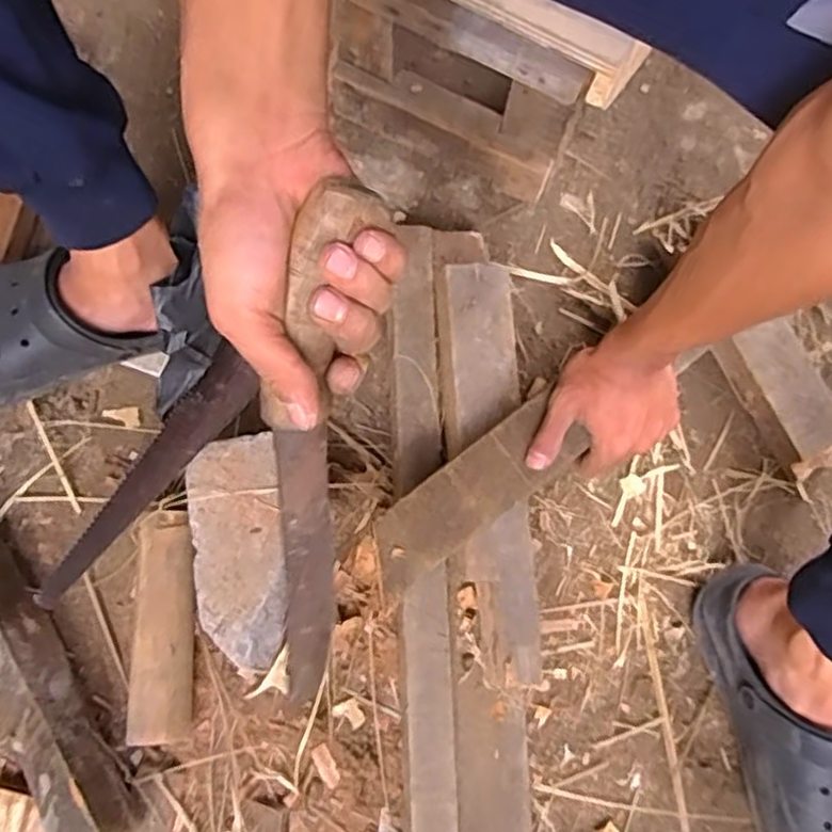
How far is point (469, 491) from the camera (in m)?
0.552
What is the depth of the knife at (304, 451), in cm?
40.1
